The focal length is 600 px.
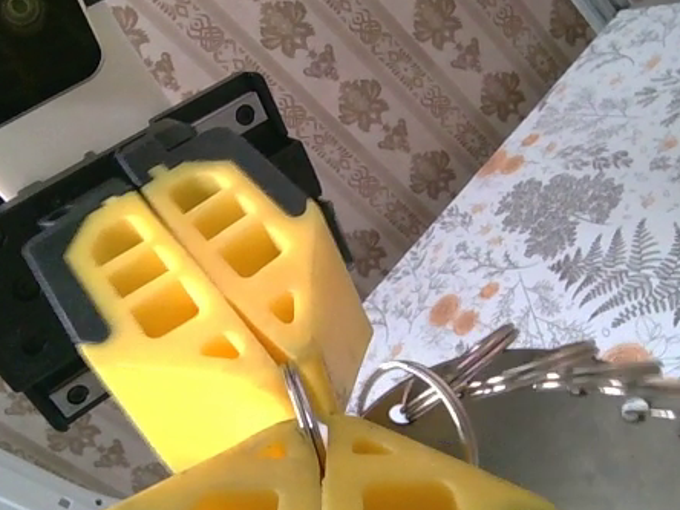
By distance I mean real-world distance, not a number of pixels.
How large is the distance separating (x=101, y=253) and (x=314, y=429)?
61 millimetres

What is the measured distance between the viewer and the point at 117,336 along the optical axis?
0.341 feet

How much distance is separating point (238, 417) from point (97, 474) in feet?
2.63

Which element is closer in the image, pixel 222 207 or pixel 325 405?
pixel 325 405

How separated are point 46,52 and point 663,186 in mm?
514

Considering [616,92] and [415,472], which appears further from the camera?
[616,92]

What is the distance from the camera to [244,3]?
68.0 centimetres

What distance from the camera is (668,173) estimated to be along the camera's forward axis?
0.52m

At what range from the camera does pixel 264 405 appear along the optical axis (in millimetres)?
97

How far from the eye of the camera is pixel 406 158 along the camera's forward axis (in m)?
0.79

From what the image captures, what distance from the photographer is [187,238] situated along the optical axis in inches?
4.61

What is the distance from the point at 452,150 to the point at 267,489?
2.539 ft

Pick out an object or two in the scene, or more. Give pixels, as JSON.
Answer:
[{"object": "keyring", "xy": [305, 408]}]

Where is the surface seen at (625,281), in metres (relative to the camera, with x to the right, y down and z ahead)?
(0.224, 0.020, 0.480)

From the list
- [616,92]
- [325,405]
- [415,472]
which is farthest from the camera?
[616,92]

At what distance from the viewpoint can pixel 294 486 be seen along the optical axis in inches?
2.81

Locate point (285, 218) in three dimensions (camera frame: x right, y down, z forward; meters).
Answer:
(-0.011, -0.007, 0.118)

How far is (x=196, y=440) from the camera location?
4.19 inches
